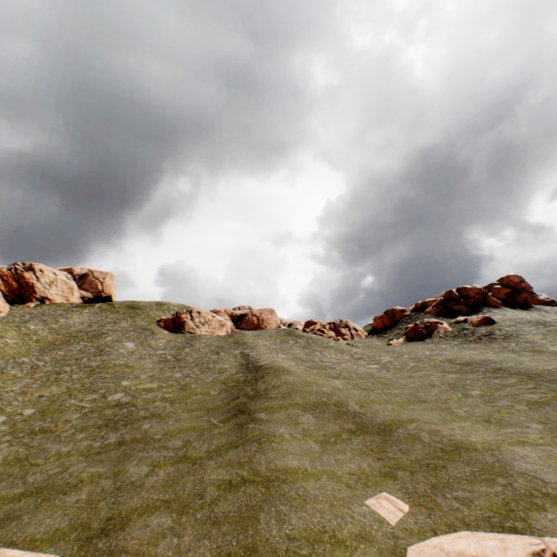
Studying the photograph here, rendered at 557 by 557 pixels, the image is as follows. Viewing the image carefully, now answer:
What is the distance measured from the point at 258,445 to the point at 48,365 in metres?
30.3

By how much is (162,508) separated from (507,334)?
40505mm

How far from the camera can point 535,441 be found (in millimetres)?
12250

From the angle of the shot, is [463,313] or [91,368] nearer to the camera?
[91,368]

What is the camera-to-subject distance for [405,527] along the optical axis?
840 centimetres

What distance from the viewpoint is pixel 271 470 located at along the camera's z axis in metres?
11.0

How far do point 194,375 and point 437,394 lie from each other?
21.5 metres

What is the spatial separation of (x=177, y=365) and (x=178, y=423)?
1632 cm

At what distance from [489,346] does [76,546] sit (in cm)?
3870

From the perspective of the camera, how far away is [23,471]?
1402 centimetres

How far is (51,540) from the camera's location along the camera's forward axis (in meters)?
9.23

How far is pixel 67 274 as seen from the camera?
70938mm

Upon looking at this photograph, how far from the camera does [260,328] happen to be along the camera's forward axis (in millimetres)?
54562

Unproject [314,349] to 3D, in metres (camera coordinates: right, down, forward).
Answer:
(4.85, 9.52, 37.38)

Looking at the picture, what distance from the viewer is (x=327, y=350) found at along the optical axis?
123ft

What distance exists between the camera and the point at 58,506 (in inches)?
429

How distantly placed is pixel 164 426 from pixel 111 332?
3617 cm

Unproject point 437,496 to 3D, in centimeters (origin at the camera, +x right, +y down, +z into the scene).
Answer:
(550, 755, 964)

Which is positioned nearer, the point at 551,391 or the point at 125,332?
the point at 551,391

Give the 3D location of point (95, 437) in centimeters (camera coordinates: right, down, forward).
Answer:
(-1110, 962, 1688)

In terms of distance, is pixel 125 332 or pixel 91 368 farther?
pixel 125 332

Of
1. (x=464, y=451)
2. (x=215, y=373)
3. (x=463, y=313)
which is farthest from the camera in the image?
(x=463, y=313)

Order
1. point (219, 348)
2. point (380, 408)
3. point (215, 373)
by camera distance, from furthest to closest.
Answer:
point (219, 348) → point (215, 373) → point (380, 408)
